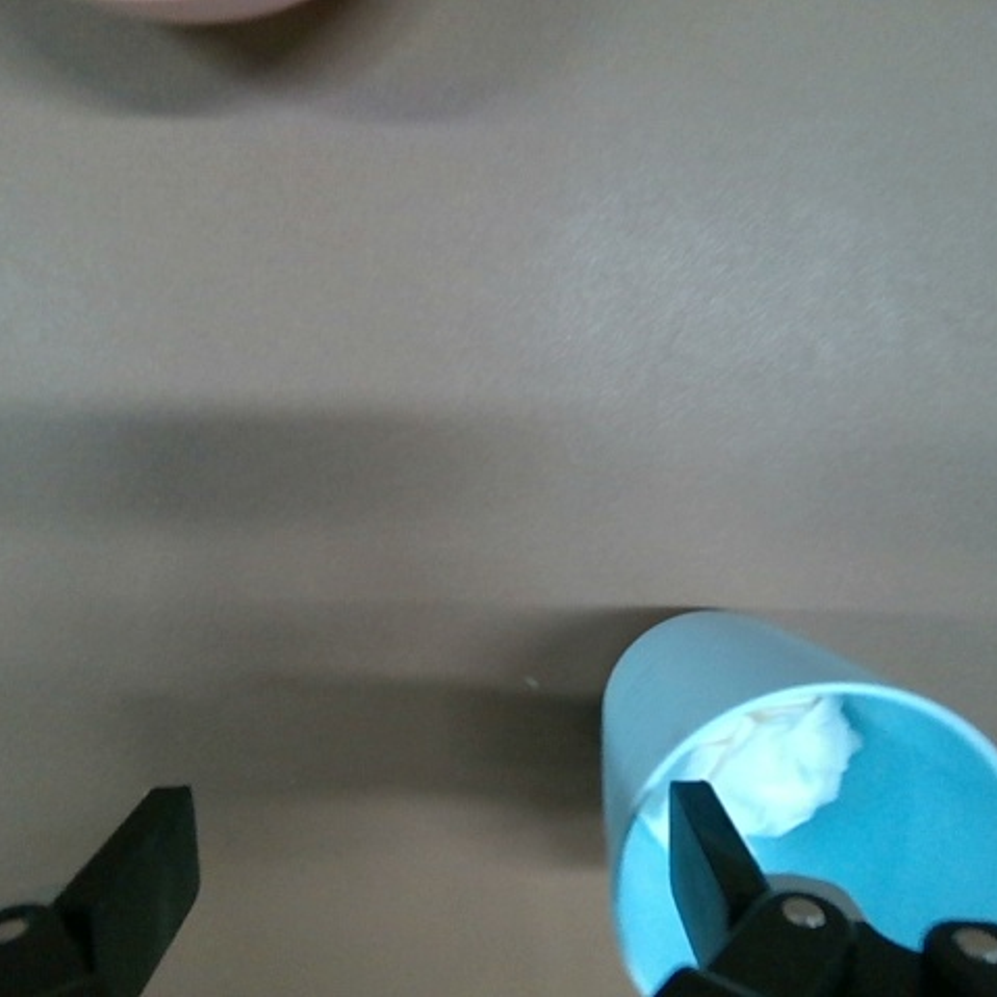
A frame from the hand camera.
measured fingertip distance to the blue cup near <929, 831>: 109 mm
